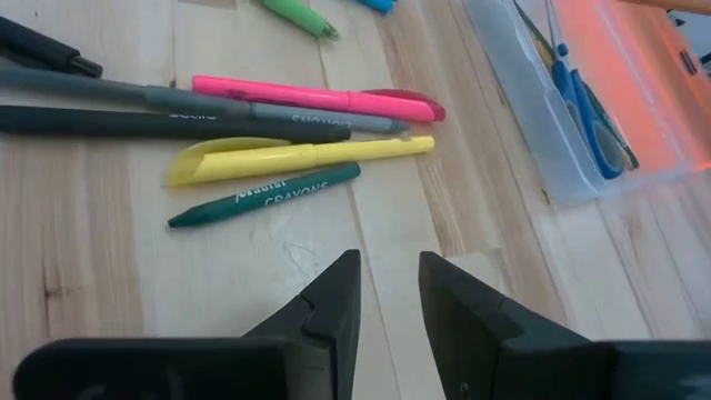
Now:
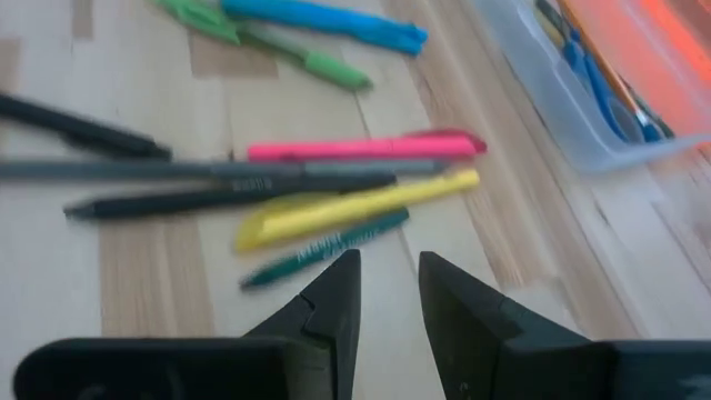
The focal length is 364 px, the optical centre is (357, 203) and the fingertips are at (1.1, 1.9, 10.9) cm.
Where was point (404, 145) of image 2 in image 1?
[363, 101]
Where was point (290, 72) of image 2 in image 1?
[249, 6]
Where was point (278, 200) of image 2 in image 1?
[220, 140]
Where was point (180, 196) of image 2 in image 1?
[106, 119]
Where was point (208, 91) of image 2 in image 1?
[153, 11]
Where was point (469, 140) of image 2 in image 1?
[429, 106]
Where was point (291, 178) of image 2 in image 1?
[238, 116]
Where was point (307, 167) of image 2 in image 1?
[256, 107]
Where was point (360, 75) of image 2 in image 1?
[325, 22]
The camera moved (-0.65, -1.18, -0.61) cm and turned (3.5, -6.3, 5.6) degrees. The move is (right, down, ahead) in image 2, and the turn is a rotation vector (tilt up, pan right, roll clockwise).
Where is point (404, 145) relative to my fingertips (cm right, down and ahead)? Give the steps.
Same point in image 1: (363, 101)
Lens distortion: small
With the camera's turn undone = (363, 101) rotated by (-3.5, 6.3, -5.6) degrees = (394, 122)
Shift in y = 122 − 145 = -23 px
Pixels from centre = 122 − 203 = -81 px
Depth = (focal length × move down − pixels from centre × move ahead) ÷ shift = (364 × (-1.18) − (-81) × (-0.61)) ÷ (-23) = (-429.52 − 49.41) ÷ (-23) = -478.93 ÷ (-23) = 20.8 cm
Right of the camera = (x − centre x) × depth ÷ focal length = (404 − 357) × 20.8 ÷ 364 = 2.7 cm
Down from the camera = (y − centre y) × depth ÷ focal length = (145 − 203) × 20.8 ÷ 364 = -3.3 cm
From the fingertips = (right, down, depth) − fingertips = (2.7, -3.3, 20.8) − (1.1, 1.9, 10.9) = (1.6, -5.2, 9.9) cm
Is that point where the fingertips would close? no
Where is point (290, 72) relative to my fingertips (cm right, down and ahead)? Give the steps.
Same point in image 1: (249, 6)
Lens distortion: small, but the shift is too small to rely on once the turn is undone
Estimated depth ≈ 20.8 cm
Right of the camera = (x − centre x) × depth ÷ focal length = (290 − 357) × 20.8 ÷ 364 = -3.8 cm
Down from the camera = (y − centre y) × depth ÷ focal length = (72 − 203) × 20.8 ÷ 364 = -7.5 cm
From the fingertips = (right, down, depth) − fingertips = (-3.8, -7.5, 20.8) − (1.1, 1.9, 10.9) = (-4.9, -9.4, 9.9) cm
Is that point where the fingertips would close? no
